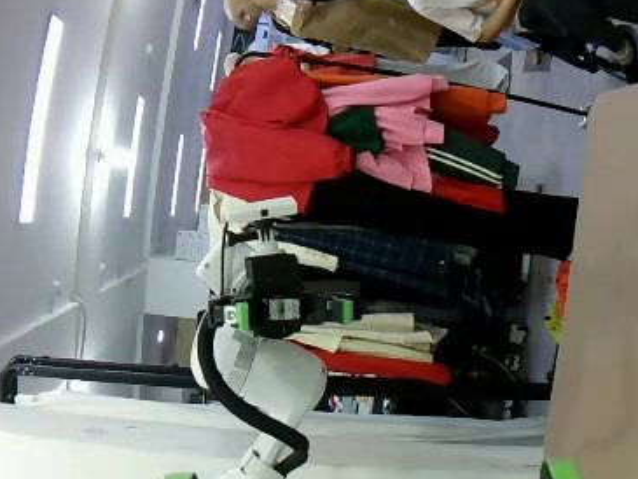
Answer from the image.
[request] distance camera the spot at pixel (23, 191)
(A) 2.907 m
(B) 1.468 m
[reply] A
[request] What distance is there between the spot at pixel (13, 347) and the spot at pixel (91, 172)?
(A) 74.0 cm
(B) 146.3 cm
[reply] B
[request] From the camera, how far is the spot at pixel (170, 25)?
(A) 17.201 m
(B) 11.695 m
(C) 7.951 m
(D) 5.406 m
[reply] D
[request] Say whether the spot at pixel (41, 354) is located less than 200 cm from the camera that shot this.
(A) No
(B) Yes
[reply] A
